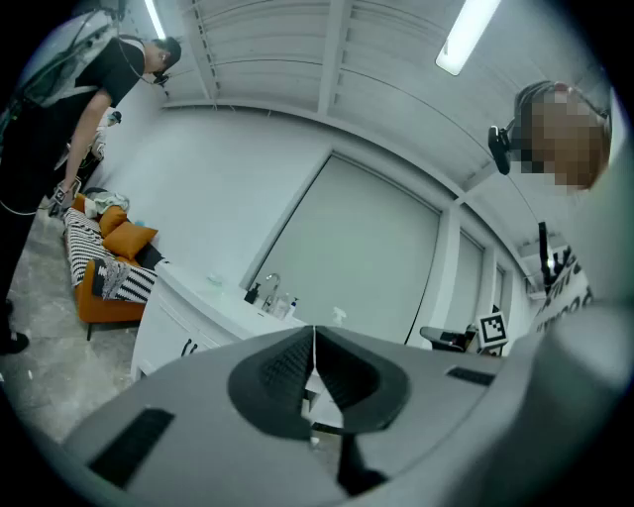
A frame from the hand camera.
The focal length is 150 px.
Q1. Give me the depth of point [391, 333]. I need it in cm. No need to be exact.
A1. Roughly 119 centimeters.

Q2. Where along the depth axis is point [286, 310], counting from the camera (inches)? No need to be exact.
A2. Its depth is about 36 inches.

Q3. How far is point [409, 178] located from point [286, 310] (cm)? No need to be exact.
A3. ~181 centimeters

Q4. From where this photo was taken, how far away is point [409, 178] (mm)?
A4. I'd estimate 1431 millimeters.

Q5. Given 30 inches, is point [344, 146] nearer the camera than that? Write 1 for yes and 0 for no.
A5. 0

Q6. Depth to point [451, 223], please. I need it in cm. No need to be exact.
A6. Close to 135 centimeters.

